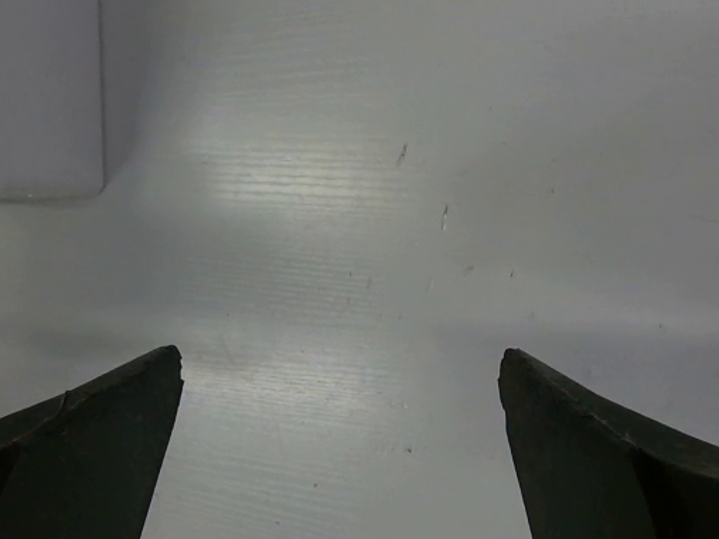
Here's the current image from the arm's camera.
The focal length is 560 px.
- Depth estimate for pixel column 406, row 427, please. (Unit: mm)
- 287 mm
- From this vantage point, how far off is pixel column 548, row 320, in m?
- 0.263 m
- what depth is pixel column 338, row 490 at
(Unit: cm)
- 30.0 cm
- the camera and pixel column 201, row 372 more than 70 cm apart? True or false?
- false
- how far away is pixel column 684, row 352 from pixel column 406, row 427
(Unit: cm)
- 13.5 cm
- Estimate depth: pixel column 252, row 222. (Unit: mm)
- 301 mm
